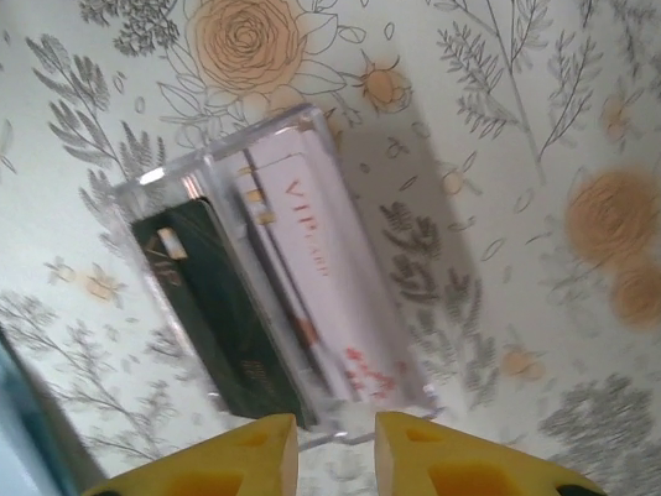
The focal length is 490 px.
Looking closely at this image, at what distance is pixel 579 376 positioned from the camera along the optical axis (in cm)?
22.9

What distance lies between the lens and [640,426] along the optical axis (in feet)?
0.785

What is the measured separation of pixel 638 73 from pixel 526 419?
163 millimetres

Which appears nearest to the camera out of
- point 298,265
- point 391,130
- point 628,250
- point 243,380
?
point 298,265

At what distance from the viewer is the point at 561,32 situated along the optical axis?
19.5 cm

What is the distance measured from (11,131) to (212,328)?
10.3 cm

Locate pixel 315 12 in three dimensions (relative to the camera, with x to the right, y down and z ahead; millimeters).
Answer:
(-6, -88, 181)

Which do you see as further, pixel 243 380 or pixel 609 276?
pixel 609 276

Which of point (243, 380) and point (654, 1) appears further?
point (654, 1)

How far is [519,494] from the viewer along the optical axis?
0.062m

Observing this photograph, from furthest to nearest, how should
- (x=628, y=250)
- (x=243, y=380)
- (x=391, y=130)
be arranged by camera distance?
(x=628, y=250)
(x=391, y=130)
(x=243, y=380)

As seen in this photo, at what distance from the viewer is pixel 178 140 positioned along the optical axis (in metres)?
0.183

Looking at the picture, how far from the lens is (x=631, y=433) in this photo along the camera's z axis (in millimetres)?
240

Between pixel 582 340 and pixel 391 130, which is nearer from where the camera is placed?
pixel 391 130

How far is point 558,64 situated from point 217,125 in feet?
0.461

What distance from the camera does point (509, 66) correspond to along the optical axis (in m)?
0.195

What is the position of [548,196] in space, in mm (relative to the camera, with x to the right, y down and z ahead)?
(94, -23, 208)

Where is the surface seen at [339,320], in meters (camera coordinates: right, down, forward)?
(0.003, 0.023, 0.150)

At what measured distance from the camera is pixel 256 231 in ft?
0.489

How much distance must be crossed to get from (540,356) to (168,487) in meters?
0.199

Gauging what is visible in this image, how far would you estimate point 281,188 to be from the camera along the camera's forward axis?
0.465ft

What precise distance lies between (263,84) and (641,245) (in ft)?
0.598

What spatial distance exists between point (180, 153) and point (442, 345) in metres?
0.137
